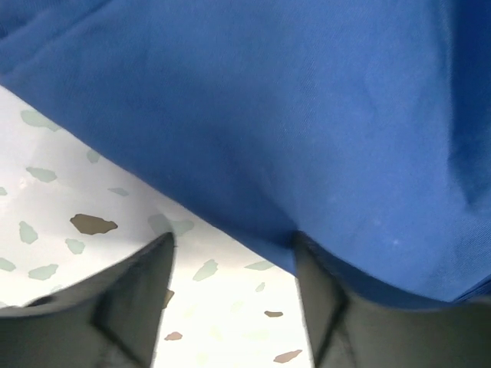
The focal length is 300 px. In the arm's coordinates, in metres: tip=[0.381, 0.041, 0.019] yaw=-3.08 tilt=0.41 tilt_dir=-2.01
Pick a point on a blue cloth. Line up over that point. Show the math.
Blue cloth: pixel (330, 119)
Spot straight below the gripper: (232, 230)
Gap right in the image ≈ 0.043 m
Gap up in the image ≈ 0.055 m
Image right, in the arm's axes = (cos(yaw), sin(yaw)) = (cos(-3.08), sin(-3.08)) = (-0.998, -0.062)
Image up, in the arm's axes = (-sin(yaw), cos(yaw)) = (0.062, -0.998)
Move = gap right × image right + gap up × image up = 0.043 × (-0.998, -0.062) + 0.055 × (0.062, -0.998) = (-0.040, -0.058) m
Goal = tip + move = (0.381, 0.041) + (-0.040, -0.058) = (0.341, -0.017) m
Length of the move = √((-0.040)² + (-0.058)²) = 0.070 m
Lined up before the move (within 0.02 m)? 0.070 ≥ 0.02, so no
